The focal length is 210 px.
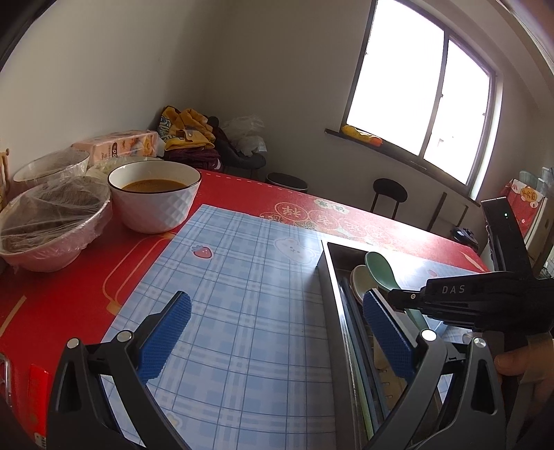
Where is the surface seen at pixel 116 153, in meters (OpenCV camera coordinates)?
(-0.400, -0.194, 0.403)

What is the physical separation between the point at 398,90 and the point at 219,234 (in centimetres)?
153.1

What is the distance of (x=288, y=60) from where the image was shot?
36.62 inches

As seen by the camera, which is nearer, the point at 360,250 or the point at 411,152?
the point at 360,250

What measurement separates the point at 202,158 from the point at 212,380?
2.234ft

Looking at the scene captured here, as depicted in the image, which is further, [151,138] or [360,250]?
[151,138]

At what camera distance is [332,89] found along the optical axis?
1003mm

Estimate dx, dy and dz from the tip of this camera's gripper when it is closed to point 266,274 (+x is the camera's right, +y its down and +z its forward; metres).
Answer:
(-0.010, 0.020, 0.132)

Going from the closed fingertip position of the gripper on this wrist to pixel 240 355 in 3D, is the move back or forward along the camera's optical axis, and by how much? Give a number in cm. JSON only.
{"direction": "forward", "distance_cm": 3.0}

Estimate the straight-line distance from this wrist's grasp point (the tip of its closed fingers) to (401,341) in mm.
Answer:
83

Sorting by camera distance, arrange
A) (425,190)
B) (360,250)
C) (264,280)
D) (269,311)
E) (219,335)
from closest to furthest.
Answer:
(219,335) → (269,311) → (264,280) → (360,250) → (425,190)

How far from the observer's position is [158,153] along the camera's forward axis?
580 mm

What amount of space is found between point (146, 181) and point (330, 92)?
1.131 m

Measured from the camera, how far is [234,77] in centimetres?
98.3

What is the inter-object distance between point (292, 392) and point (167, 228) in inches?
9.98

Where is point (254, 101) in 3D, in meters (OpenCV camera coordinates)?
(-0.118, -0.732, 1.053)

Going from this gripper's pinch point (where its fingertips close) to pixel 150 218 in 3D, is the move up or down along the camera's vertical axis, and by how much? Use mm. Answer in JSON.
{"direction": "up", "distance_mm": 50}

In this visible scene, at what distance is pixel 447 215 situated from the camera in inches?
51.37

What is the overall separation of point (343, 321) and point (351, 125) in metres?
1.365

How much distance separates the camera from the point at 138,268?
8.22 inches

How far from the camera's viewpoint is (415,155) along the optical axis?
4.079ft

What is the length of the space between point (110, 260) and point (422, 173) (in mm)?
1624

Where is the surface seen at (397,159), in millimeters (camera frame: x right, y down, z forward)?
(784, -454, 1159)

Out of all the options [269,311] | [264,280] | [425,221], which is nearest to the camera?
[269,311]

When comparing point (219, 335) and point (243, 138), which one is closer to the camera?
point (219, 335)

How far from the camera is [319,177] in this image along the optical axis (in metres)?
1.245

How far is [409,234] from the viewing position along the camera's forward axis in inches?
20.98
